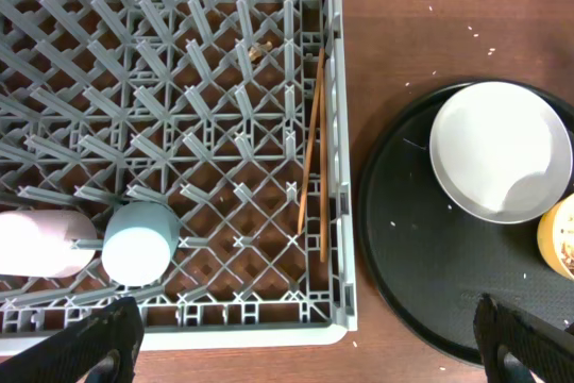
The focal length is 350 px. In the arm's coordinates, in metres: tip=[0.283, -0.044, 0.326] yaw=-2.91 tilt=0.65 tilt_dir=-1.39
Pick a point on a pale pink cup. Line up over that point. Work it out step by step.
Pale pink cup: pixel (29, 244)
Where the gripper would land: (301, 270)
Gap right in the picture: about -0.249 m
Gap up in the picture: about 0.024 m
Picture right, in the arm's axes = (cos(yaw), sin(yaw)) = (cos(-2.91), sin(-2.91)) = (-0.973, -0.230)
Picture up, in the arm's axes = (-sin(yaw), cos(yaw)) = (0.230, -0.973)
Move = gap right * picture right + gap up * picture up = -0.249 * (-0.973, -0.230) + 0.024 * (0.230, -0.973) = (0.248, 0.034) m
Target = tip + move = (0.283, -0.044) + (0.248, 0.034) = (0.531, -0.010) m
Distance to move = sqrt(0.248^2 + 0.034^2) = 0.250 m
Lined up before the move (within 0.02 m)? 0.250 >= 0.02, so no
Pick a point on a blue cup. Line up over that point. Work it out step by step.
Blue cup: pixel (140, 244)
Where the gripper would land: (301, 270)
Gap right in the picture: about -0.147 m
Gap up in the picture: about 0.025 m
Picture right, in the arm's axes = (cos(yaw), sin(yaw)) = (cos(-2.91), sin(-2.91)) = (-0.973, -0.230)
Picture up, in the arm's axes = (-sin(yaw), cos(yaw)) = (0.230, -0.973)
Move = gap right * picture right + gap up * picture up = -0.147 * (-0.973, -0.230) + 0.025 * (0.230, -0.973) = (0.149, 0.009) m
Target = tip + move = (0.283, -0.044) + (0.149, 0.009) = (0.432, -0.035) m
Distance to move = sqrt(0.149^2 + 0.009^2) = 0.149 m
Lined up before the move (within 0.02 m)? 0.149 >= 0.02, so no
